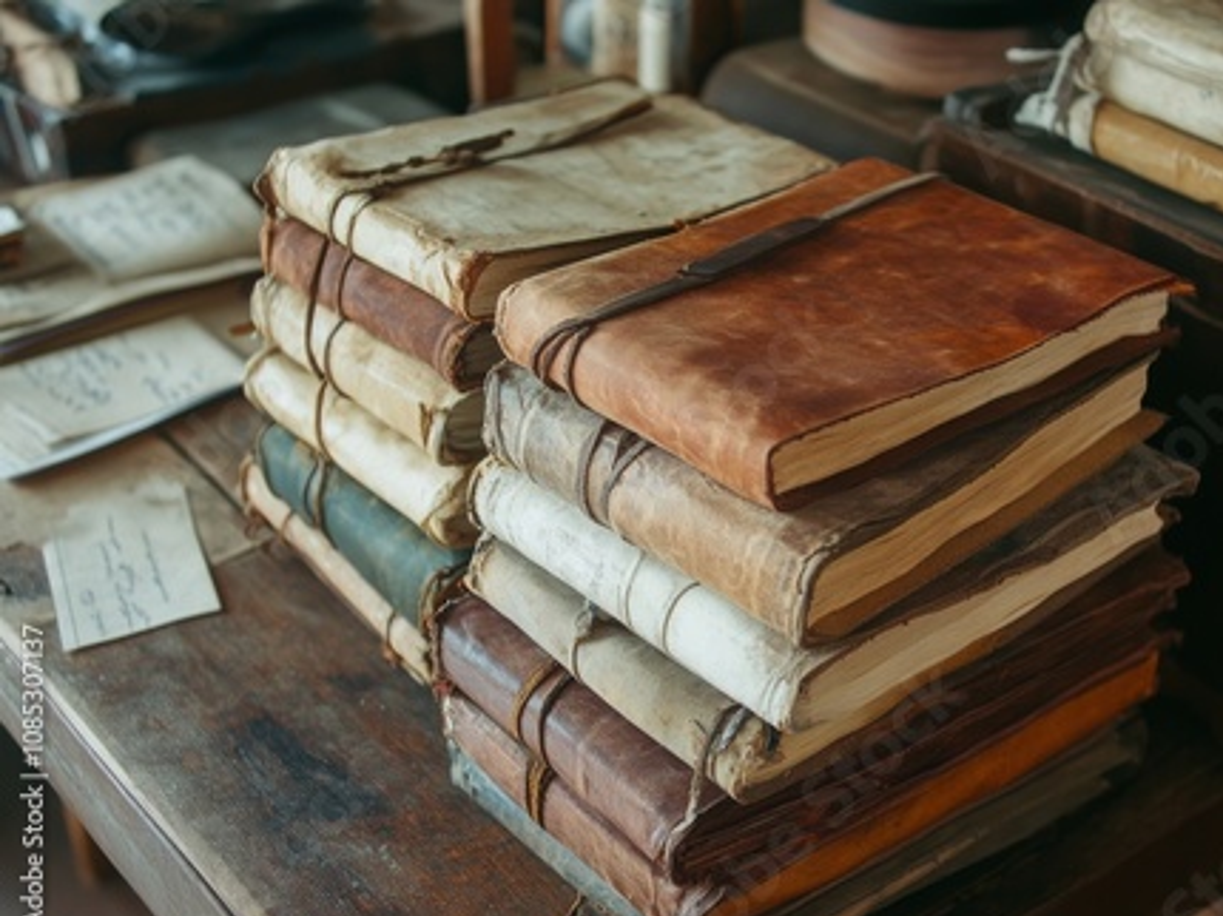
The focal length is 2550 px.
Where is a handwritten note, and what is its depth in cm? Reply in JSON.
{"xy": [155, 220], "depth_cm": 134.9}
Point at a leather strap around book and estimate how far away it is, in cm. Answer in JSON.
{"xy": [698, 277], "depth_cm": 88.4}
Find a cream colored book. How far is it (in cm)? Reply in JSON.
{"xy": [885, 641], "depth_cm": 84.1}
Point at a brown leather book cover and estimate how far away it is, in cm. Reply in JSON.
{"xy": [837, 772], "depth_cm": 87.2}
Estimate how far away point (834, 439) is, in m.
0.807
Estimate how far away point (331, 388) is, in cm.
103.1
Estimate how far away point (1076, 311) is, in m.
0.875
